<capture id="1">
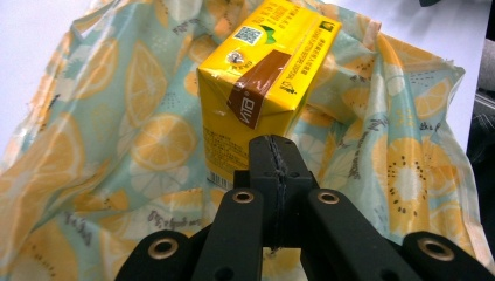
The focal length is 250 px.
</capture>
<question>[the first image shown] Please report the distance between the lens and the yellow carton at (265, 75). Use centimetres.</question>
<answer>12.0 centimetres</answer>
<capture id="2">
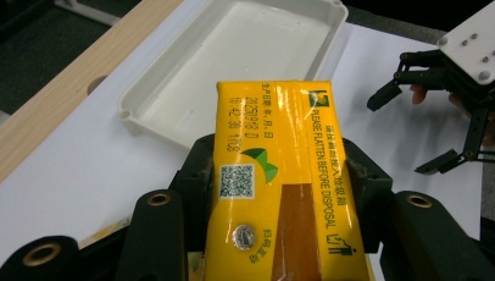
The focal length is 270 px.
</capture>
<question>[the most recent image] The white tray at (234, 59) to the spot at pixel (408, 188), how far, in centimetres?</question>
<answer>28.9 centimetres</answer>
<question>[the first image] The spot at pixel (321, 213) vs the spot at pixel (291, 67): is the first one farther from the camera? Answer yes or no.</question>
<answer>no</answer>
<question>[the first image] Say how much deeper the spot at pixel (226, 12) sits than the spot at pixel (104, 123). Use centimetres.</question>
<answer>10.9 centimetres</answer>
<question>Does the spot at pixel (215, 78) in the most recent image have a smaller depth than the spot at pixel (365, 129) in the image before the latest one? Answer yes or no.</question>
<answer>no</answer>
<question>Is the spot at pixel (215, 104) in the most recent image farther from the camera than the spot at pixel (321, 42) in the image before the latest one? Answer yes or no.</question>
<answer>yes</answer>
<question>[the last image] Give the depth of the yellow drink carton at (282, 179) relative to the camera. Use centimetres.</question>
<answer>7.8 centimetres</answer>
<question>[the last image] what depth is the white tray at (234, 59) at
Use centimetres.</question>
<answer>40.2 centimetres</answer>
